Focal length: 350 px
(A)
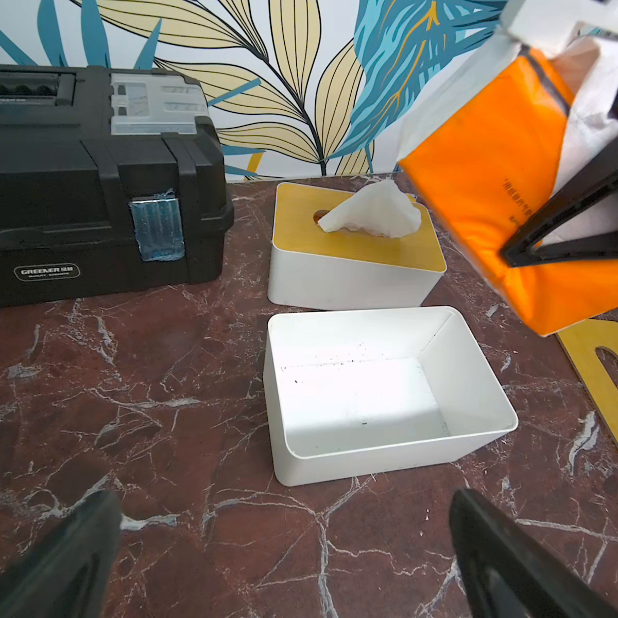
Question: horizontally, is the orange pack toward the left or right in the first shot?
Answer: right

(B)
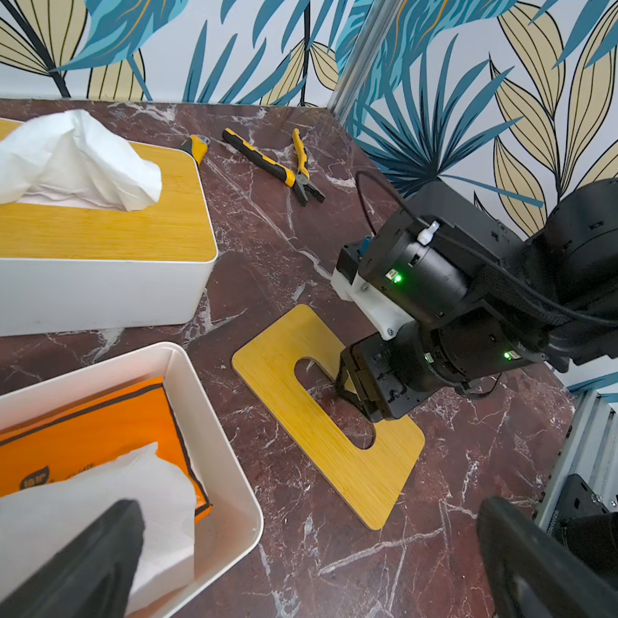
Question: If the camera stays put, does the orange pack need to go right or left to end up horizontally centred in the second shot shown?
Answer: right

